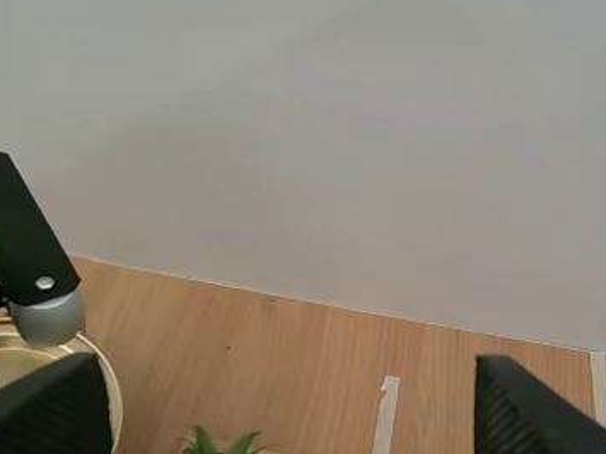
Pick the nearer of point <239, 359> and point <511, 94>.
Point <511, 94>
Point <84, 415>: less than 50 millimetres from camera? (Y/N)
N
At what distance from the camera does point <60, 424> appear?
105 millimetres
